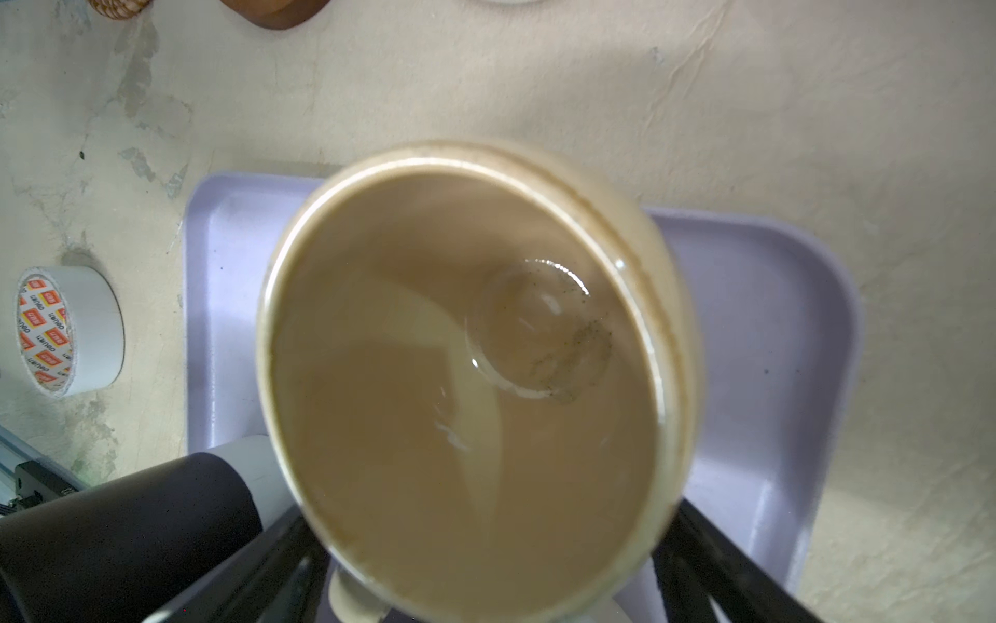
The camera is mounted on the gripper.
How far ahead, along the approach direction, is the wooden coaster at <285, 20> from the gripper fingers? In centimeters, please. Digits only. 15.6
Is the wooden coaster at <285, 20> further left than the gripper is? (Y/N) Y
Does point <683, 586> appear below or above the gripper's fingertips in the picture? below
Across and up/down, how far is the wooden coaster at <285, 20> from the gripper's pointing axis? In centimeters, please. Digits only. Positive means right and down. (-10.7, -13.1)
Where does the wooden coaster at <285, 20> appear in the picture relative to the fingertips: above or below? above
